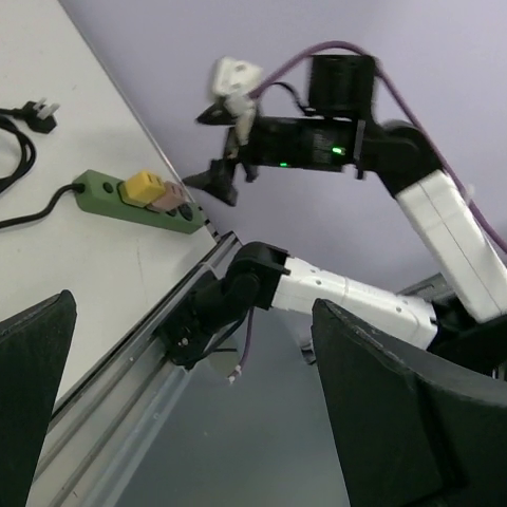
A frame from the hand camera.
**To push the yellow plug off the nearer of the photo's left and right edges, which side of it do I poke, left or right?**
right

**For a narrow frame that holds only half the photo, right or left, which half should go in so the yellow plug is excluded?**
right

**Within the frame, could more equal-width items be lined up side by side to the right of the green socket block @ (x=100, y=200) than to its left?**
yes

